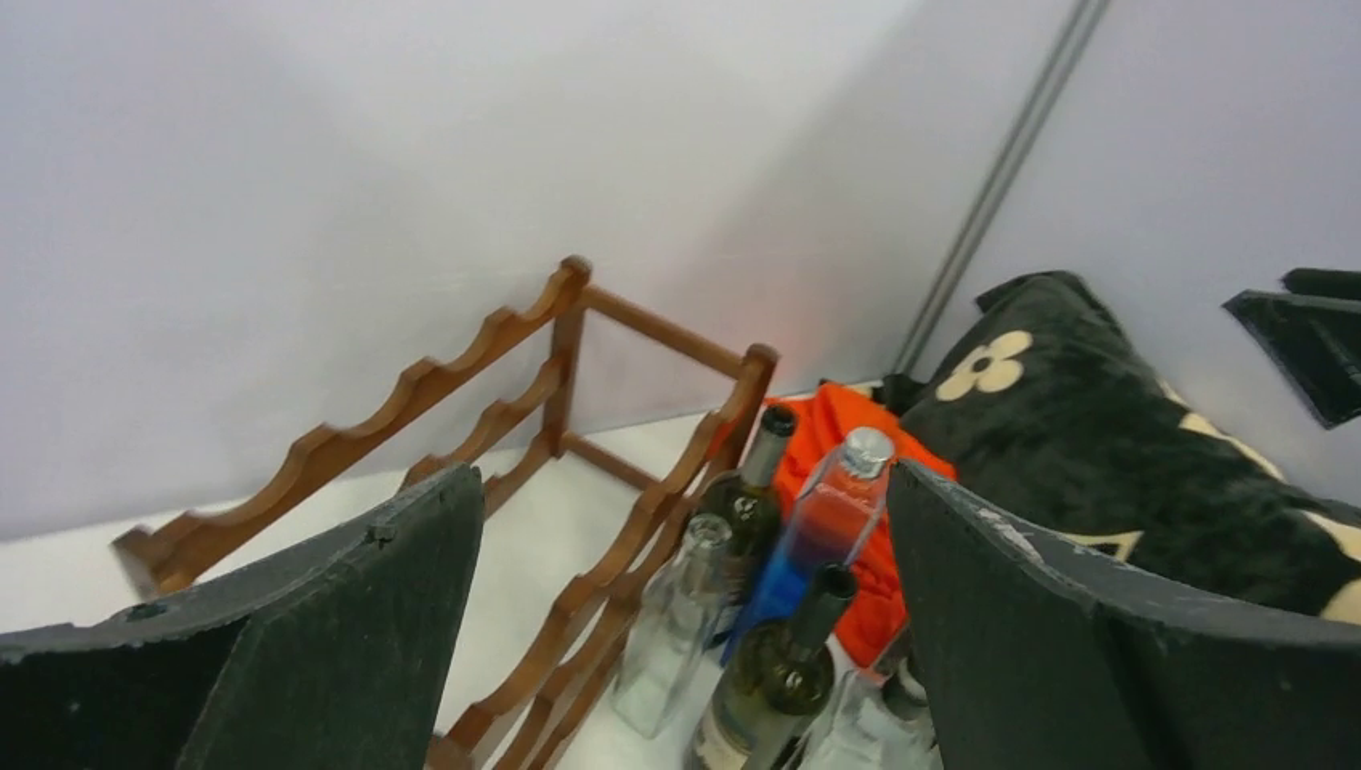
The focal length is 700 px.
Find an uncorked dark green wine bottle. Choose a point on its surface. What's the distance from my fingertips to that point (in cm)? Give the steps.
Where the fingertips would meet: at (682, 474), depth ≈ 14.9 cm
Uncorked dark green wine bottle: at (777, 682), depth ≈ 46.9 cm
Forward = object depth − fingertip depth = 46.9 − 14.9 = 32.0 cm
Right of the fingertips ≈ 6.0 cm
Down from the fingertips ≈ 18.2 cm
Straight-line distance = √(forward² + right² + down²) = √(32.0² + 6.0² + 18.2²) = 37.3 cm
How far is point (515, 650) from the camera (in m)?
0.645
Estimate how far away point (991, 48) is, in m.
0.797
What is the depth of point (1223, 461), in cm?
67.0
